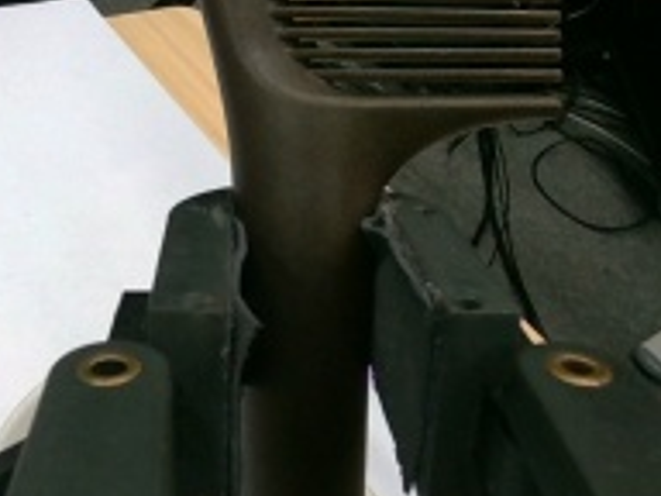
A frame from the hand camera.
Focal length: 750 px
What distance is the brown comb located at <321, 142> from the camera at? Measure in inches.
about 3.5 in

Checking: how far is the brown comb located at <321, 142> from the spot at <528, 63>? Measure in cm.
about 2.9 cm

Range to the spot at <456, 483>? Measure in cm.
about 8.0 cm

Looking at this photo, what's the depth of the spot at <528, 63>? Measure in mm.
about 97 mm

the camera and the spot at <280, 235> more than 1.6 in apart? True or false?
true

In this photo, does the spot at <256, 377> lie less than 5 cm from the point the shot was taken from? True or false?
false

